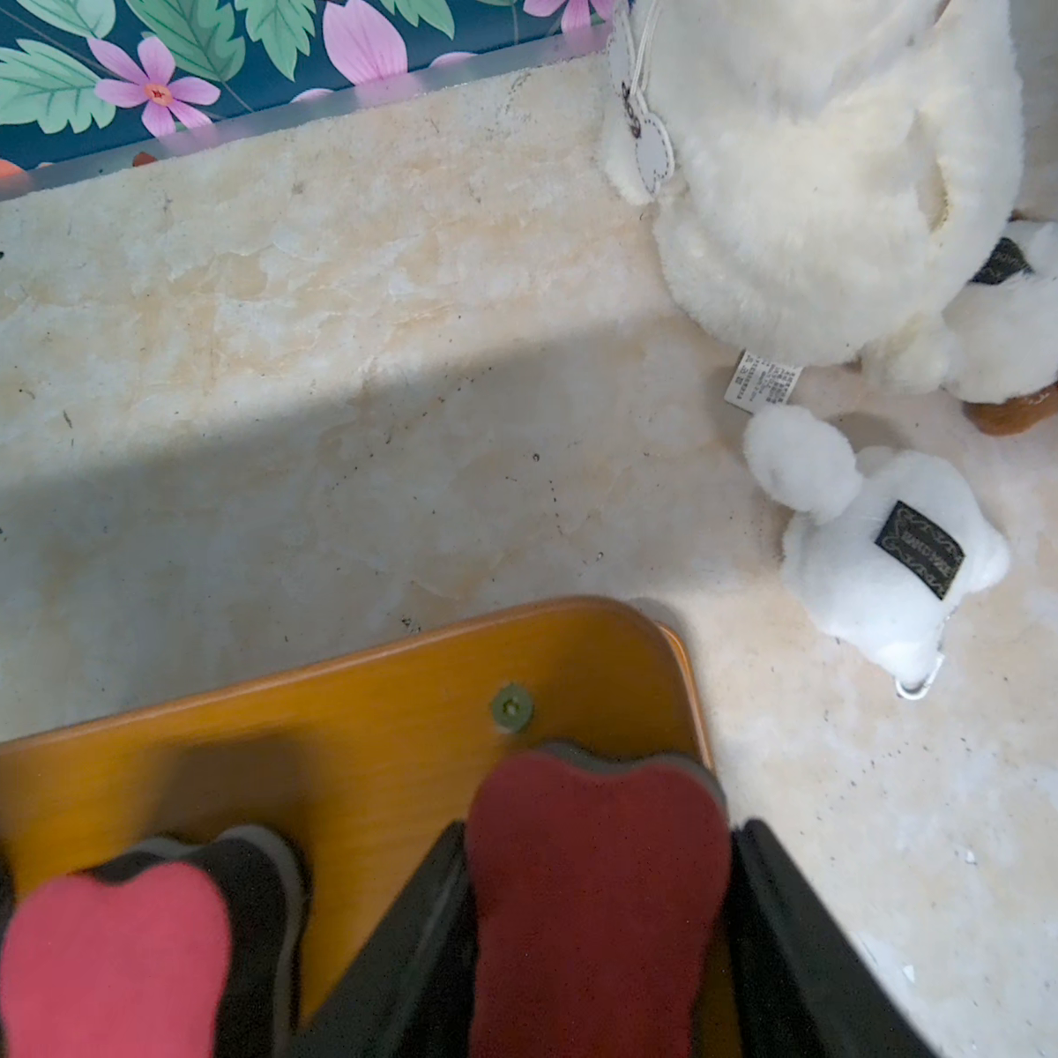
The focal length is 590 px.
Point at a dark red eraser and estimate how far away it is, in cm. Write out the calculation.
Pixel: (598, 897)
Opposite edges: (476, 901), (723, 901)
Span in the image = 723 - 476 = 247 px
True span: about 3.2 cm
Distance = focal length * true span / span in the image = 590 * 3.2 / 247 = 7.6 cm
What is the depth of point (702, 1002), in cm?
7.8
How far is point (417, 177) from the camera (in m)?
0.303
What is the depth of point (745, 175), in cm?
18.5
